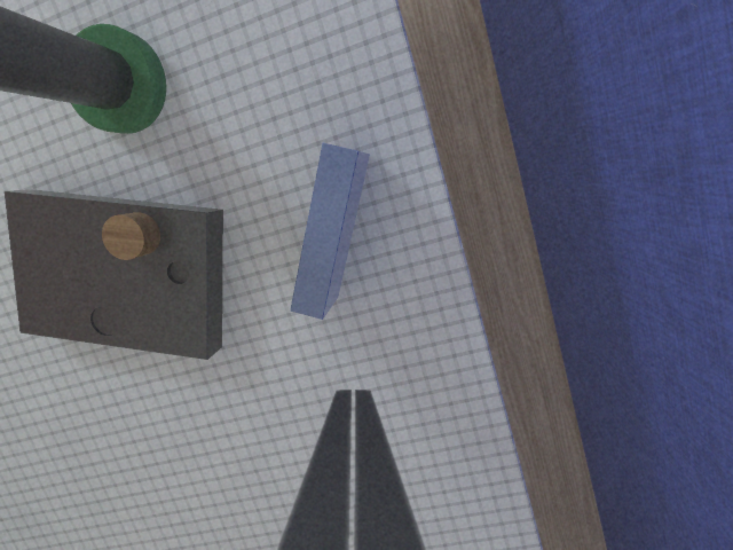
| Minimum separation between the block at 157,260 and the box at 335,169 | 0.090 meters |
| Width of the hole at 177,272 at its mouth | 0.022 meters |
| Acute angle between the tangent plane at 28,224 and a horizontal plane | 0° |
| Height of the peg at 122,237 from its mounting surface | 0.025 meters |
